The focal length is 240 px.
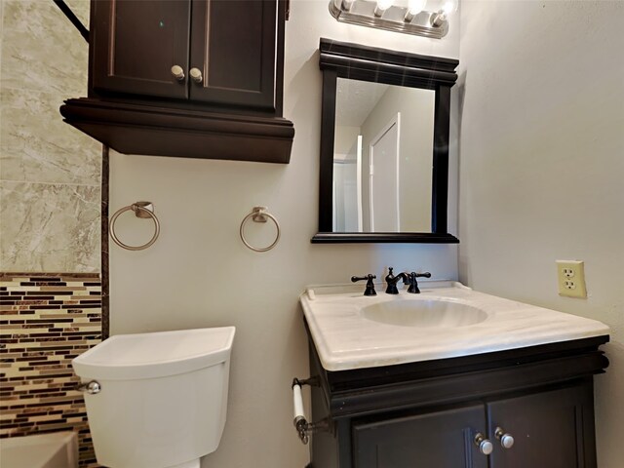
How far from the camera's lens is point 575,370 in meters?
0.60

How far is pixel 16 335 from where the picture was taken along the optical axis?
2.66 ft

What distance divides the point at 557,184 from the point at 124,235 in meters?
1.44

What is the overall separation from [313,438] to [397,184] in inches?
42.3

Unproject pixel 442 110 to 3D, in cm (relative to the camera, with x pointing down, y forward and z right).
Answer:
(-56, 111, 59)

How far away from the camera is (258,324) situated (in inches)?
37.2

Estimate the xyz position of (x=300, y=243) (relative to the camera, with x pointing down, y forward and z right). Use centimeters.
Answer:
(4, 98, -5)

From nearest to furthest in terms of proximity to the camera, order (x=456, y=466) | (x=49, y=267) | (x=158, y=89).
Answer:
(x=456, y=466) < (x=158, y=89) < (x=49, y=267)

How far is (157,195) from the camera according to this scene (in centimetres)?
88

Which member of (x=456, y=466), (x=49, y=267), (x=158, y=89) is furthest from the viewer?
(x=49, y=267)

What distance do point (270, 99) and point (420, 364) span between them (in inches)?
30.6

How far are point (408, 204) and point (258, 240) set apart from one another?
68cm

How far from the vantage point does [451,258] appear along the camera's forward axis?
1.13 meters

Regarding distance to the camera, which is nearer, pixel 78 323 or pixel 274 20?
pixel 274 20

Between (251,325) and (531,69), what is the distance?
4.43 feet

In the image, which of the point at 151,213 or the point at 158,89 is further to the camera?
the point at 151,213

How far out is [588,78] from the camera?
674 mm

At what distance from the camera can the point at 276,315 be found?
37.7 inches

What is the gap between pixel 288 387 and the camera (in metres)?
0.96

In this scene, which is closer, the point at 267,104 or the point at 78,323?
the point at 267,104

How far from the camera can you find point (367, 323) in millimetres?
660

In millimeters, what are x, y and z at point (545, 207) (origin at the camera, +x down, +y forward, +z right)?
(-87, 785, 756)

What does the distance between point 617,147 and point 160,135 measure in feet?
4.02
